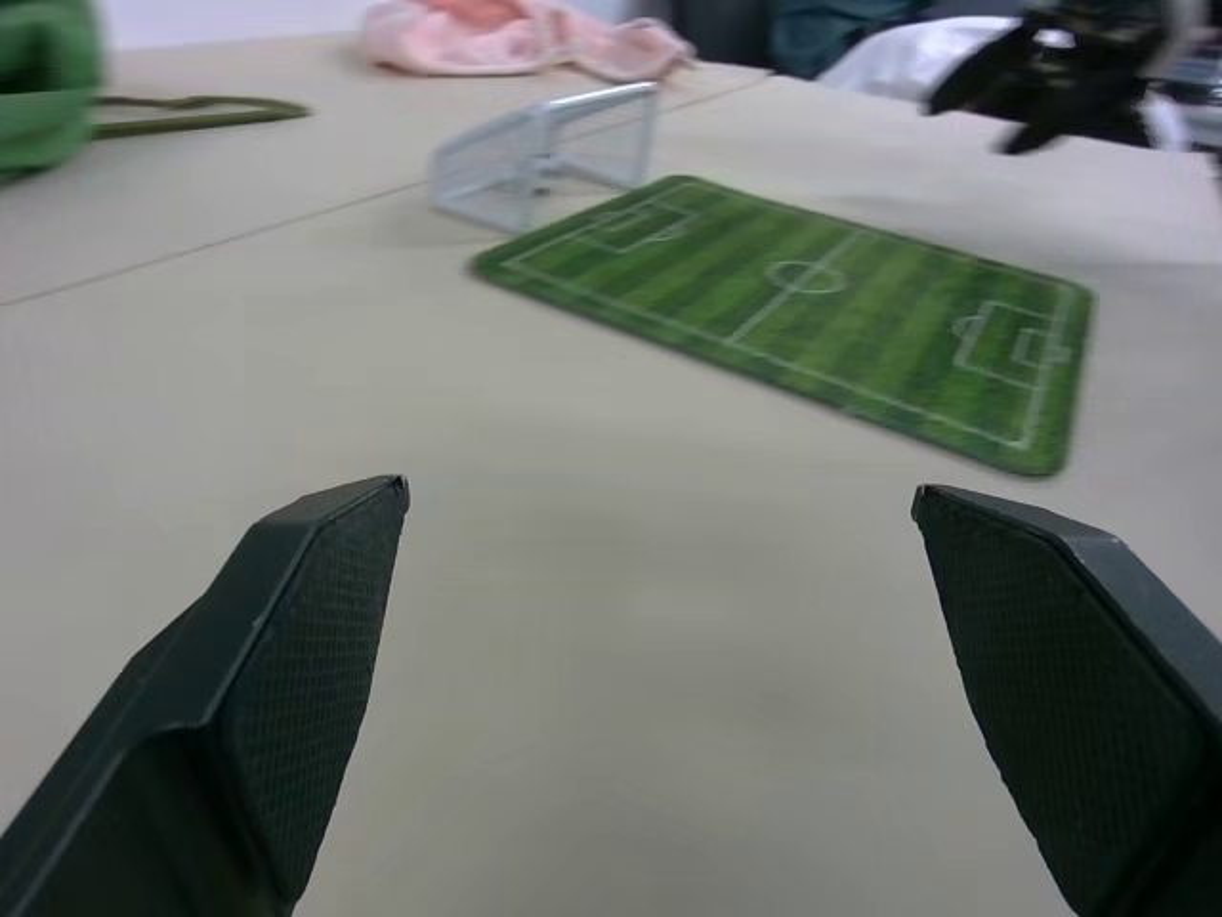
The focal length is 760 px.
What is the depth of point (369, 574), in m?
0.087
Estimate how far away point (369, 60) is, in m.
0.615
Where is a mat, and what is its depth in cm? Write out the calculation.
Pixel: (804, 304)
Opposite edges: (528, 235), (1078, 388)
Size in the image = sqrt((1078 - 528)^2 + (388 - 235)^2) = 571 px
Actual size: about 22.7 cm
Depth = focal length * actual size / size in the image = 760 * 22.7 / 571 = 30.2 cm
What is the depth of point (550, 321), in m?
0.271
